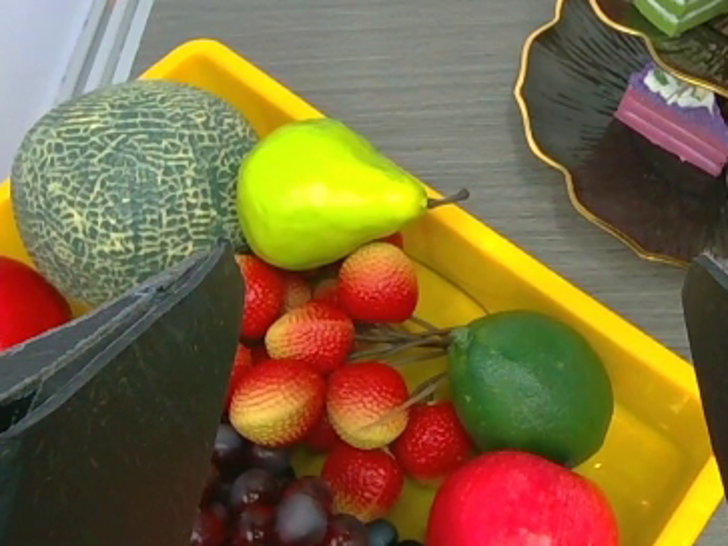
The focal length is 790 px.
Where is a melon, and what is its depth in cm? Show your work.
Pixel: (125, 175)
Edge pixels: (19, 226), (256, 138)
Size in pixels = √((256 - 19)² + (226 - 138)²) = 253 px
True size ≈ 11.1 cm
Distance from the camera = focal length · true size / size in pixels = 790 · 11.1 / 253 = 34.7 cm
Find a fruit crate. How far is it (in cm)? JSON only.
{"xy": [654, 464], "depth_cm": 37.1}
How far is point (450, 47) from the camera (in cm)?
52.9
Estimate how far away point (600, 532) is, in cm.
29.9
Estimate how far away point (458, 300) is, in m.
0.422
